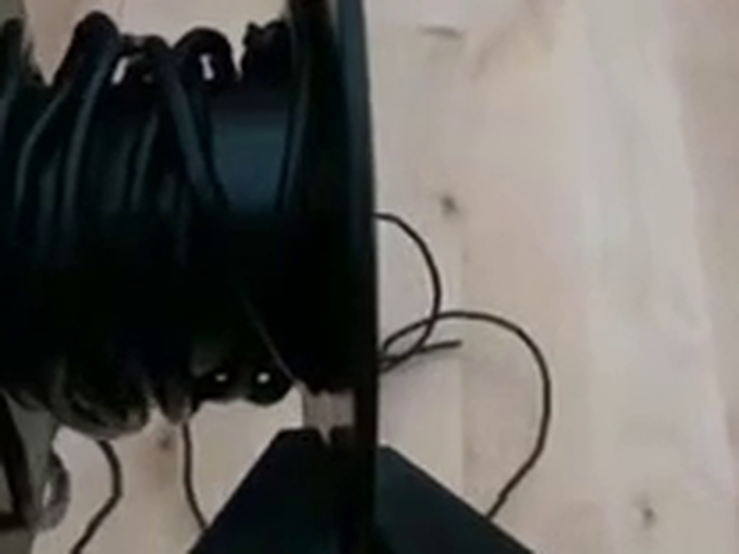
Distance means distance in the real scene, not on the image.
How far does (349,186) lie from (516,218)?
13.30 inches

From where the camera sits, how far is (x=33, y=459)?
0.117 m

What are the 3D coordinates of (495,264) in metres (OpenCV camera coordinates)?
(0.043, -0.004, 0.420)

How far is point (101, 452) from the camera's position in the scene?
0.356m

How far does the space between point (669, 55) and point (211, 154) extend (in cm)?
41.8

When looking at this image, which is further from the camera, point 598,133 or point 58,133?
point 598,133

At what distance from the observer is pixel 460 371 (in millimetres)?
391

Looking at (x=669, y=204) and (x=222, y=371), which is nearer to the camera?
(x=222, y=371)

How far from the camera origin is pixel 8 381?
11.0cm

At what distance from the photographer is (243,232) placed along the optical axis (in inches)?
4.30

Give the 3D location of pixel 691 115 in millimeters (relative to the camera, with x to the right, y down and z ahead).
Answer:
(126, -64, 476)

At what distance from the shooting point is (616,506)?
1.214ft

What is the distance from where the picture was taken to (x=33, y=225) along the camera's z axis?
107 millimetres

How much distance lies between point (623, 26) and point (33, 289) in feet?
1.421

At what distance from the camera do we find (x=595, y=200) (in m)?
0.443

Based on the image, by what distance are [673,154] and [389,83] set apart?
114mm

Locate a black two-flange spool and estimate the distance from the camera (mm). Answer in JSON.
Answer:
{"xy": [126, 179], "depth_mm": 109}
